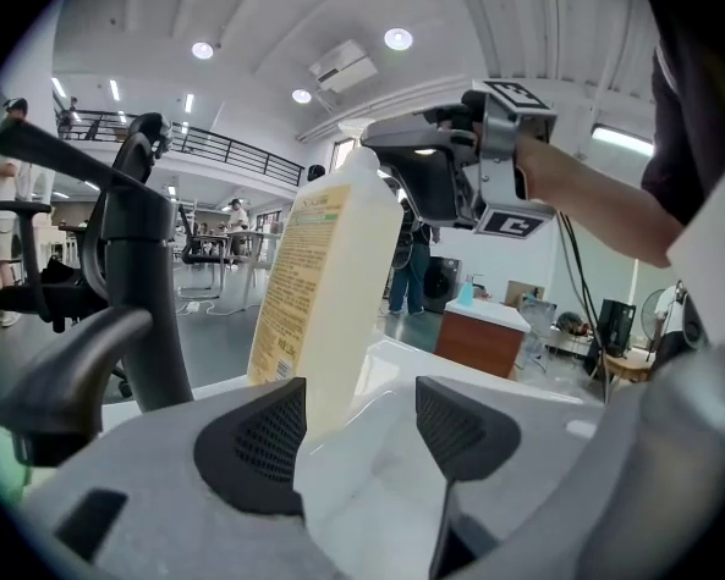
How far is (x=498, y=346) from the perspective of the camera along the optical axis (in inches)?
29.62

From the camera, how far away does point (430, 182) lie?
0.163 metres

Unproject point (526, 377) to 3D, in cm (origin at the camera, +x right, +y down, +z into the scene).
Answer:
(180.1, 97.7, 152.3)

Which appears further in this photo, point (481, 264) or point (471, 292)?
point (481, 264)

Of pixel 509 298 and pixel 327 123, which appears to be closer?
pixel 509 298

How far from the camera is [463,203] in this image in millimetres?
159

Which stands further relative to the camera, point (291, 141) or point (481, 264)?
point (291, 141)

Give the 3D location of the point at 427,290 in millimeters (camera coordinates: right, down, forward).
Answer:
(1065, 0, 2941)

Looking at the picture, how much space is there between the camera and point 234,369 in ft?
2.689

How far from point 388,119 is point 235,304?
6.860 ft

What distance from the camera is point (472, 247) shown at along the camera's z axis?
3.054 meters

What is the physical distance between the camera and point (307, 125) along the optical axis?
4892 millimetres

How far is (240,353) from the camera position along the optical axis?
0.971 m

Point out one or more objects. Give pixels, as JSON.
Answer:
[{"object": "bottle", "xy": [353, 257]}, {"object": "yellow label", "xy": [294, 285]}]

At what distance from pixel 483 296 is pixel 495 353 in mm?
2366

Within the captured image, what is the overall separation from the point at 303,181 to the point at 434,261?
5.500 m

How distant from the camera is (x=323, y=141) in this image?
17.179ft

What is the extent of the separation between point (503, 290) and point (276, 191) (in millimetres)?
6499
